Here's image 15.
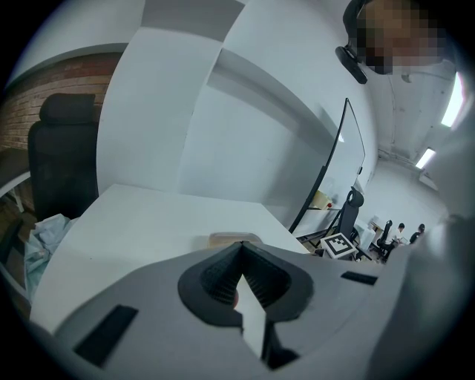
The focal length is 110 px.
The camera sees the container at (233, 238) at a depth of 11 inches.
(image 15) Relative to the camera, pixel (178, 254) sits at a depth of 9 inches.
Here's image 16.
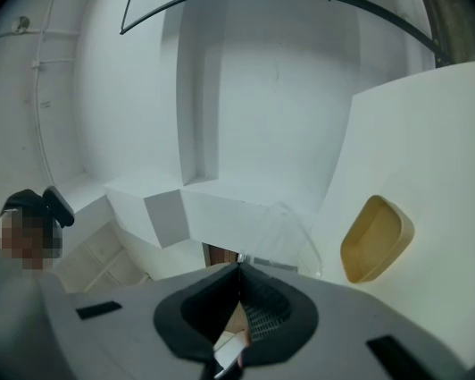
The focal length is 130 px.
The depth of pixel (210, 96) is 25 inches.
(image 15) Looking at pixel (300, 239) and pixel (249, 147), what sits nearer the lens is pixel (249, 147).
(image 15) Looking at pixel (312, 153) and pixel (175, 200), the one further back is pixel (312, 153).
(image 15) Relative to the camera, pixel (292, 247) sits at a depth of 15 inches.
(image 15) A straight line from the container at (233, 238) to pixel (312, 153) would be 44 inches long.
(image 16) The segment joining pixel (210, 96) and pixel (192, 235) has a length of 33 inches.
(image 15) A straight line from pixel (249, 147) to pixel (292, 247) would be 24 inches long.
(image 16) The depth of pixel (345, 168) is 15 inches.
